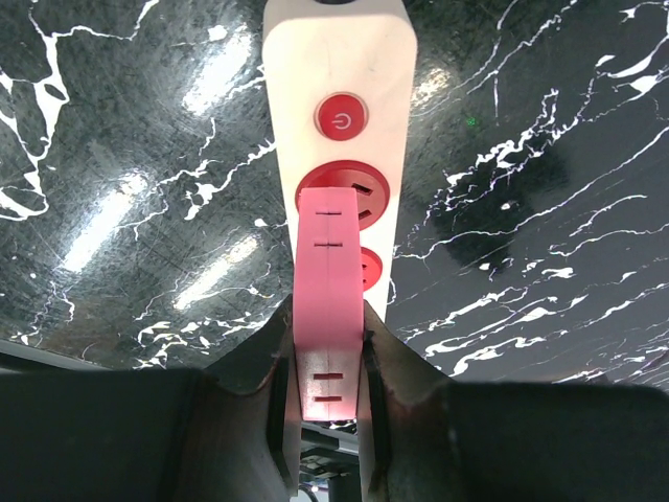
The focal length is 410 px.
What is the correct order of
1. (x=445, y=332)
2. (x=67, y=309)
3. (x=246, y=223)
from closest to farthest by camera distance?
1. (x=246, y=223)
2. (x=67, y=309)
3. (x=445, y=332)

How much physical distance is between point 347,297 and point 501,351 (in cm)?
28.1

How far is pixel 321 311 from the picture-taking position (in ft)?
0.313

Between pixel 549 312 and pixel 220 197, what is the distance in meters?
0.242

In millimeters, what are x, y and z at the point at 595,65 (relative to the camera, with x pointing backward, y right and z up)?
(-156, 100, 73)

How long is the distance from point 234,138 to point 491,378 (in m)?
0.322

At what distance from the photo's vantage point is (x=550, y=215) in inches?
8.56

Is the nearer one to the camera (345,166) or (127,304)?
(345,166)

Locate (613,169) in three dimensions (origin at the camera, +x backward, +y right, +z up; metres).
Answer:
(-0.197, 0.135, 0.041)

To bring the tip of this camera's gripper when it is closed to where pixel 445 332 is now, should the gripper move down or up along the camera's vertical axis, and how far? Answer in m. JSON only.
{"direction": "down", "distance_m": 0.038}

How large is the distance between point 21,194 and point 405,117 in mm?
172

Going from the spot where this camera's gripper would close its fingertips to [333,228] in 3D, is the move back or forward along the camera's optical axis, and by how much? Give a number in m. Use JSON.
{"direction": "back", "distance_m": 0.037}

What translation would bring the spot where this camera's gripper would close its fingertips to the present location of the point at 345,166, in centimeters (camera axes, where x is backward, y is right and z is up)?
(0.3, 0.5, 5.1)

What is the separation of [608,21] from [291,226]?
0.139m

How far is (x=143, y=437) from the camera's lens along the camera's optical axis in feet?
0.101

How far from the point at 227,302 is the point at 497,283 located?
0.565 ft

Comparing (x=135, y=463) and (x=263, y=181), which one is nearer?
(x=135, y=463)

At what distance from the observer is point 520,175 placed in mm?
194

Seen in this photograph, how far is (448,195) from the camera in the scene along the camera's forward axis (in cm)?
20.1

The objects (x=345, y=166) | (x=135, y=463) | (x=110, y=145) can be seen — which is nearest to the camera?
(x=135, y=463)

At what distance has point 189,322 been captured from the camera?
269 mm

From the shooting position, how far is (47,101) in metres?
0.151

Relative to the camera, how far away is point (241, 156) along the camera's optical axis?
6.90 inches

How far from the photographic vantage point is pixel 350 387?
10.6 cm

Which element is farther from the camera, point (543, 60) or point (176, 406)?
point (543, 60)

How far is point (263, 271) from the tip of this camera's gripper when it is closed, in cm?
9.4

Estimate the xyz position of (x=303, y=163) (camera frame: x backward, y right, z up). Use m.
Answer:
(-0.145, -0.011, 0.032)
